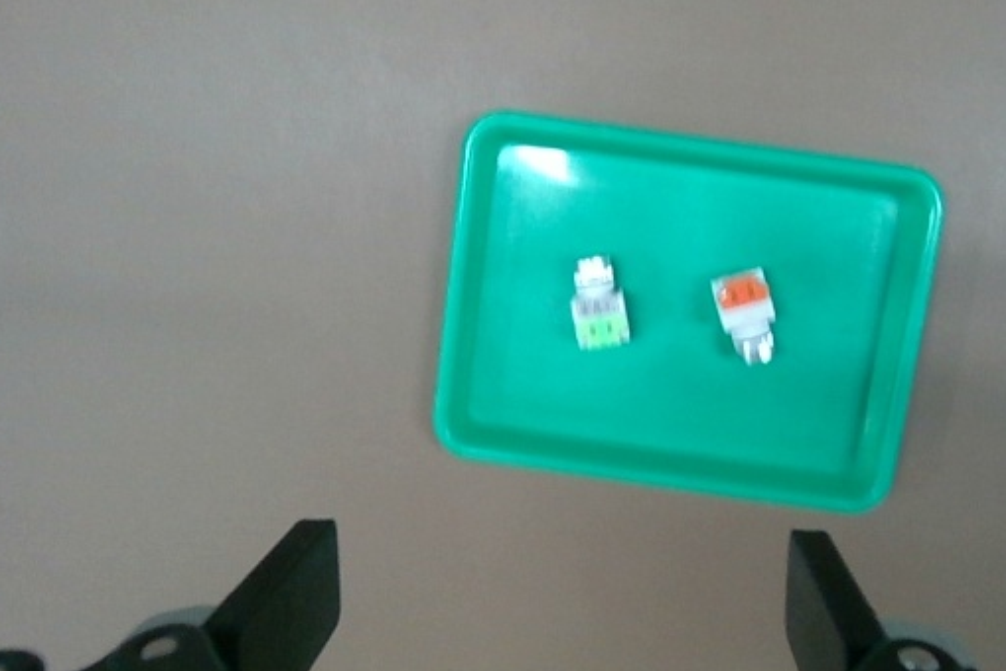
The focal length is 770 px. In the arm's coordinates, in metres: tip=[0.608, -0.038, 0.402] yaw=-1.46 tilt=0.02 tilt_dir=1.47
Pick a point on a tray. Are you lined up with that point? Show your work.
Tray: at (665, 409)
Going straight down, the gripper lands at: (611, 328)
Error right in the picture ≈ 0.039 m
Error up in the picture ≈ -0.067 m
Picture right, in the arm's axes = (cos(yaw), sin(yaw)) = (cos(-1.46), sin(-1.46)) = (0.111, -0.994)
Picture up, in the arm's axes = (-sin(yaw), cos(yaw)) = (0.994, 0.111)
Move = error right × picture right + error up × picture up = 0.039 × (0.111, -0.994) + (-0.067) × (0.994, 0.111) = (-0.062, -0.046) m
Target = tip + move = (0.608, -0.038) + (-0.062, -0.046) = (0.546, -0.084) m
Distance to move = √((-0.062)² + (-0.046)²) = 0.077 m
Lined up (within 0.02 m)? 0.077 ≥ 0.02, so no
